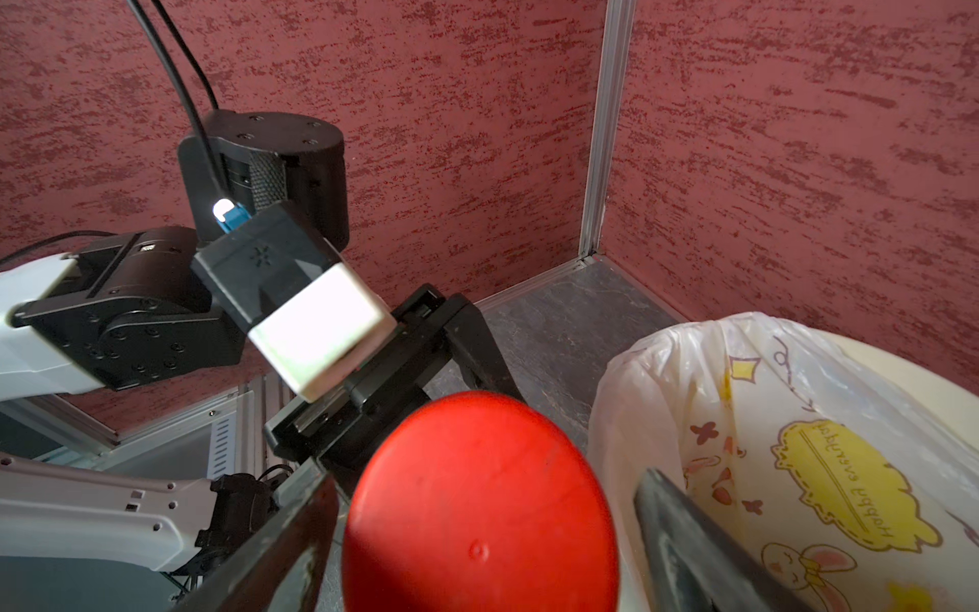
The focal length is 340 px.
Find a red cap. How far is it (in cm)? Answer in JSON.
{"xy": [481, 521], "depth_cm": 8.0}
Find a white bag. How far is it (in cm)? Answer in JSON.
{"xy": [803, 451], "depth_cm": 26.8}
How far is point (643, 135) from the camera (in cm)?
63.0
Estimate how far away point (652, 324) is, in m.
0.668
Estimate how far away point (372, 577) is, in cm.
7.7
